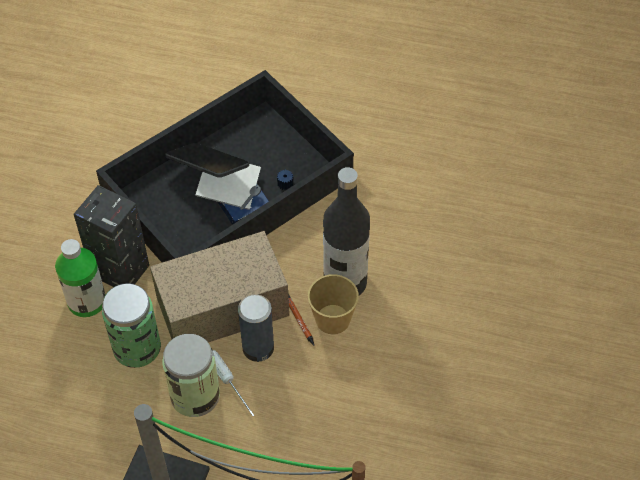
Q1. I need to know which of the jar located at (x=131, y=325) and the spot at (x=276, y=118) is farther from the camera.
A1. The spot at (x=276, y=118)

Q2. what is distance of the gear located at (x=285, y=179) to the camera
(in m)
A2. 2.21 meters

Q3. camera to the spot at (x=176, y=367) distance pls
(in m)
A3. 1.86 meters

